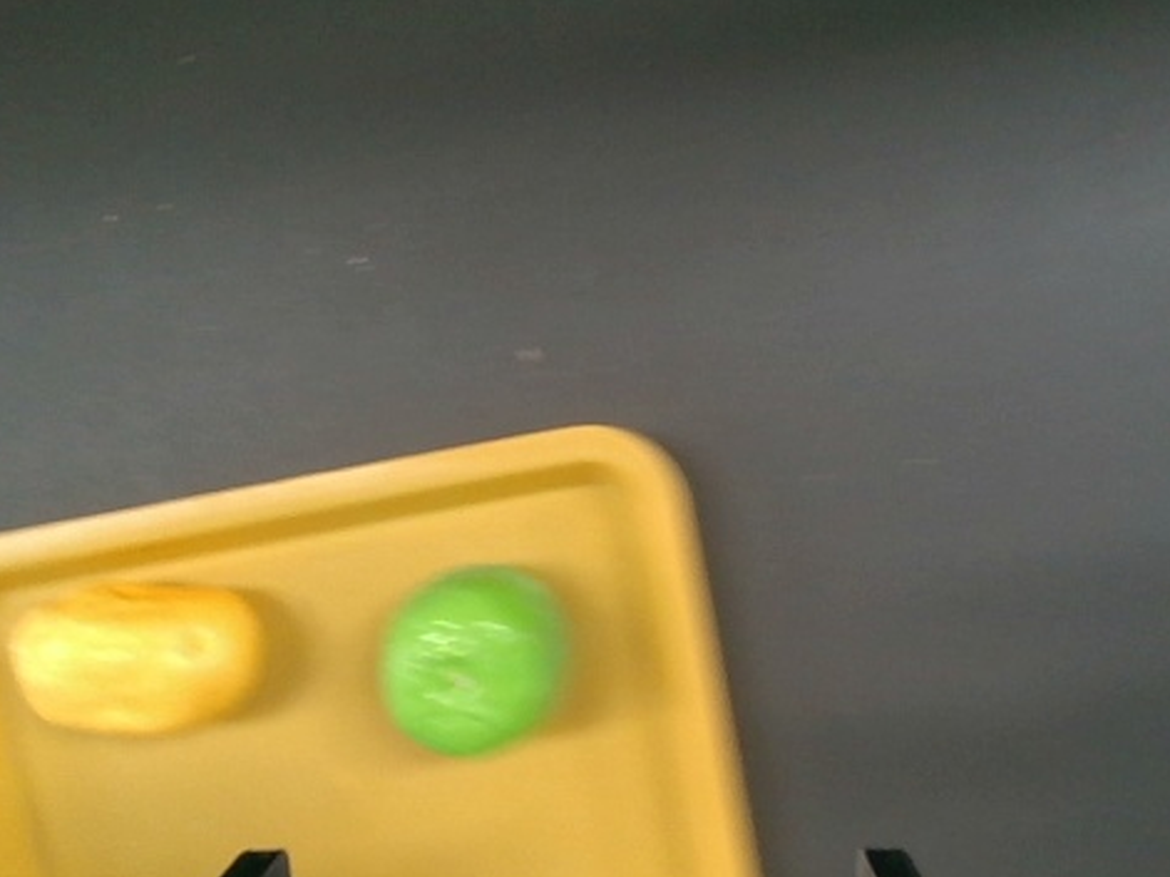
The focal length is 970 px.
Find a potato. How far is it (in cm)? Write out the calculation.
Location: (130, 659)
Opposite edges: (11, 659), (262, 659)
Size in pixels = 262 − 11 = 251 px
Real size ≈ 9.4 cm
Distance = focal length × real size ÷ size in pixels = 970 × 9.4 ÷ 251 = 36.3 cm
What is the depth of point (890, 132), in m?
0.404
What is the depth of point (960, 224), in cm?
40.7
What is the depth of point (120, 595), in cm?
37.9
